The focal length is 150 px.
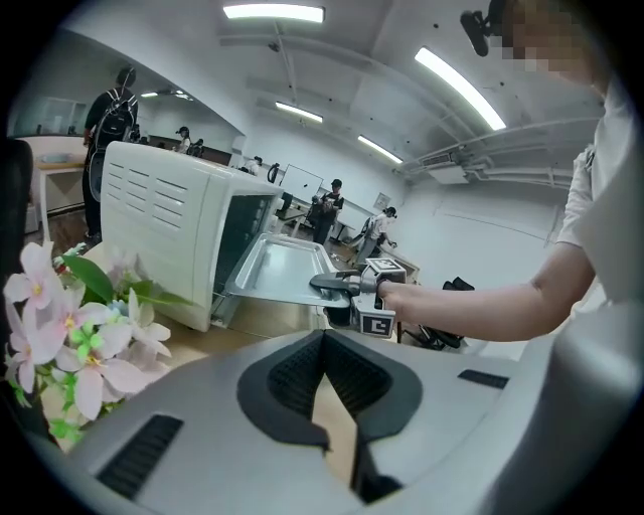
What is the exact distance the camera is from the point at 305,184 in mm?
4441

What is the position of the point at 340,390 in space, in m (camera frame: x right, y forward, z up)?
(0.013, 0.082, -0.090)

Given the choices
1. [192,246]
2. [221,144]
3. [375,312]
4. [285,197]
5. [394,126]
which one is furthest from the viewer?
[221,144]

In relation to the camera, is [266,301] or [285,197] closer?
[266,301]

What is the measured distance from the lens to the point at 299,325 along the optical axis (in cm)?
35.0

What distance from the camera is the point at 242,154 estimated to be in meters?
4.072

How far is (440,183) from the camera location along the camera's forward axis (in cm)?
317.6

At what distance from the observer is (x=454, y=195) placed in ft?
8.696

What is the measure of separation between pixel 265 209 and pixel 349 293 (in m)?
0.367

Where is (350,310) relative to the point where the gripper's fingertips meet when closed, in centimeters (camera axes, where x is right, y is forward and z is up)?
(4.5, 16.1, -4.5)

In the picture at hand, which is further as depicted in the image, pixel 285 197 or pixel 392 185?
pixel 392 185

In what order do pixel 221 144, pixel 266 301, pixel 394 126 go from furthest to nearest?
1. pixel 221 144
2. pixel 394 126
3. pixel 266 301

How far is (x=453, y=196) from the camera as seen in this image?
2.667 m

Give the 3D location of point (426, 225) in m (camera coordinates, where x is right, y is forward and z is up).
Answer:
(2.552, 3.253, 0.775)

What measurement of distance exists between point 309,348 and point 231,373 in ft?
0.155

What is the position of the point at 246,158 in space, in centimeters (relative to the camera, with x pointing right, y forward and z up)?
(-248.7, 414.7, 325.1)

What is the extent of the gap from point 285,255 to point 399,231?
4.543 meters

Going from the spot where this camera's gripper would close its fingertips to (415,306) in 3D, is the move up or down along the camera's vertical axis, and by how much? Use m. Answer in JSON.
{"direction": "down", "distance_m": 0.027}

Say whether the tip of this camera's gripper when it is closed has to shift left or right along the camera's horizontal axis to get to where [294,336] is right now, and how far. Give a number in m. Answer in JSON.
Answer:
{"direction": "left", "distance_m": 0.026}

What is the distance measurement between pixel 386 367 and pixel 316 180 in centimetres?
498.3

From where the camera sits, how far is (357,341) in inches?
3.35

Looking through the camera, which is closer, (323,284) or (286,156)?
(323,284)

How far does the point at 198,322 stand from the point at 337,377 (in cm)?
23.2

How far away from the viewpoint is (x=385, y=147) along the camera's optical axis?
345.7 centimetres

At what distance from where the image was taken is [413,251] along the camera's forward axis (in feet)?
11.106

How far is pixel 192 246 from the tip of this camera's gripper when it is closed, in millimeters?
174

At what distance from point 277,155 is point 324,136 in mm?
1595
